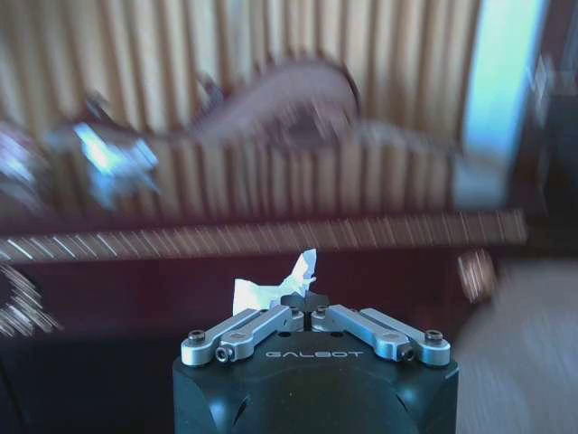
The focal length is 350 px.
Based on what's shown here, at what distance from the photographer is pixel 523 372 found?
47.55 inches

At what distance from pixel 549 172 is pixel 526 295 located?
61.0 cm

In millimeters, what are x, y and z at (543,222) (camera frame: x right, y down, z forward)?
(1321, 21, 1795)

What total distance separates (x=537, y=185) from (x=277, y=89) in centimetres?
138.3

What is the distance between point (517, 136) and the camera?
1.715 meters

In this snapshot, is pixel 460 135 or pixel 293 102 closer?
pixel 293 102

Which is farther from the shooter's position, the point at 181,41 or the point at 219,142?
the point at 181,41

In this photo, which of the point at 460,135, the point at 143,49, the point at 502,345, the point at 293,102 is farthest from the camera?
the point at 460,135

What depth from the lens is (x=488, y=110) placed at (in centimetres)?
194.1

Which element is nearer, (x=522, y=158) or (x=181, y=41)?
(x=522, y=158)

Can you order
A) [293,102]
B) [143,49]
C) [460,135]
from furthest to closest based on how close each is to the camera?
[460,135], [143,49], [293,102]

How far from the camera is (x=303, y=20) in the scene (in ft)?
7.401

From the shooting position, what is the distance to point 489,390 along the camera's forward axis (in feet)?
3.736

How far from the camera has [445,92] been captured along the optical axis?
97.99 inches

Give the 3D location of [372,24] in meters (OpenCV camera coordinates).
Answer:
(0.570, -1.271, 2.299)

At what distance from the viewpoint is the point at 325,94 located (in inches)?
71.04

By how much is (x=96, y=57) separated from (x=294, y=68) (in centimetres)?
130.2

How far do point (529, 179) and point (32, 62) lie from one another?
2.904 m

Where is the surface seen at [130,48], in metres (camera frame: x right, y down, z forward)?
(-0.963, -1.059, 2.177)

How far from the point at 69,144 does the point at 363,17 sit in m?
1.911

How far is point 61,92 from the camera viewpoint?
2.239m

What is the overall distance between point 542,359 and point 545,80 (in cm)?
119.8

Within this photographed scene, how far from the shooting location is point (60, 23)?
2.099m
